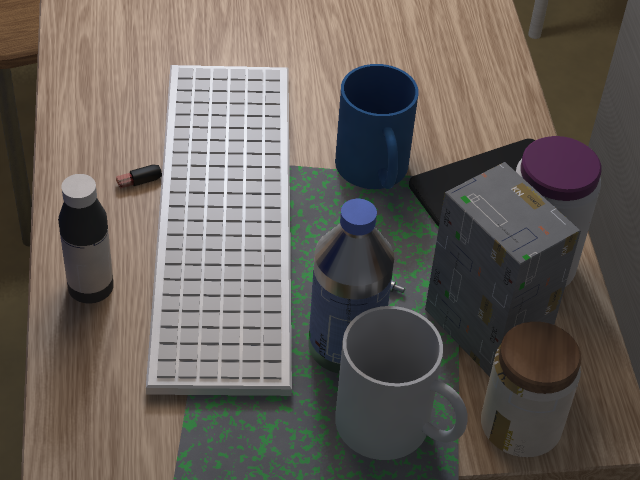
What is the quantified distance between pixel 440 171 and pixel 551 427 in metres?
0.349

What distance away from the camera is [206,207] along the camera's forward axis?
135.5 cm

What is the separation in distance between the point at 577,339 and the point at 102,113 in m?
0.558

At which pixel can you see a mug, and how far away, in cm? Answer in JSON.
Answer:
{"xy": [372, 136], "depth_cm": 134.7}

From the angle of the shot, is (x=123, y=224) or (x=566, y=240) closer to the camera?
(x=566, y=240)

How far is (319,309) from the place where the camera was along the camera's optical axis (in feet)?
3.923

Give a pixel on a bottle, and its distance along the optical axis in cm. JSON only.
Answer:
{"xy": [85, 241], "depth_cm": 122.2}

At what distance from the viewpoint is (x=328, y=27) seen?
62.05 inches

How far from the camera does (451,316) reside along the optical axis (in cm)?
126.1

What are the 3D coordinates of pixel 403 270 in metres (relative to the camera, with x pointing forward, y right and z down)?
(1.331, 0.082, 0.030)

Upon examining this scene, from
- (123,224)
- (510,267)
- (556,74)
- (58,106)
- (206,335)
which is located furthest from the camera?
(556,74)

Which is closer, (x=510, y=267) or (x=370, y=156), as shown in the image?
(x=510, y=267)

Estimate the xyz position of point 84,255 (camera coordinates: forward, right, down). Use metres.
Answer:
(1.236, -0.214, 0.014)

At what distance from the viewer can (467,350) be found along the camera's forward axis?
49.72 inches

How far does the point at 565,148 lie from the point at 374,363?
0.265 m

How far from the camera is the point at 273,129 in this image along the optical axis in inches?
56.45

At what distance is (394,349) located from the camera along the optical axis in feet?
3.930

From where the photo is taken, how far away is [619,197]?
2.111 m

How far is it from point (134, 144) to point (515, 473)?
1.758 ft
